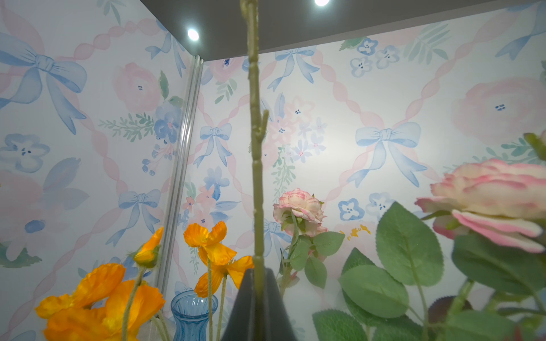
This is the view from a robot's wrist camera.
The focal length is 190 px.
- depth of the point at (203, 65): 80.6 cm
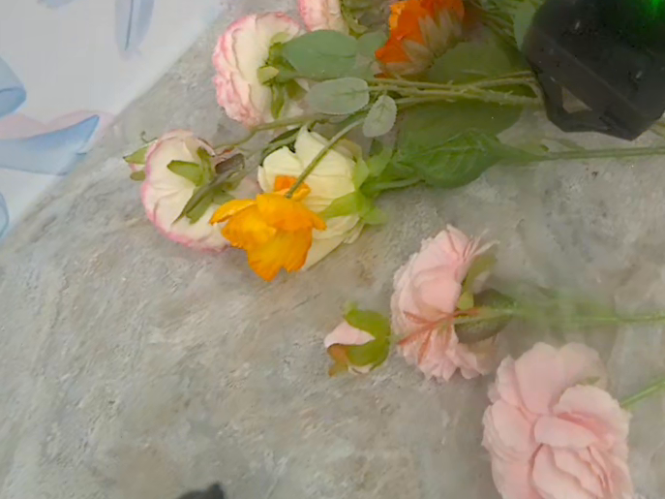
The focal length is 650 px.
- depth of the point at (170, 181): 45.2 cm
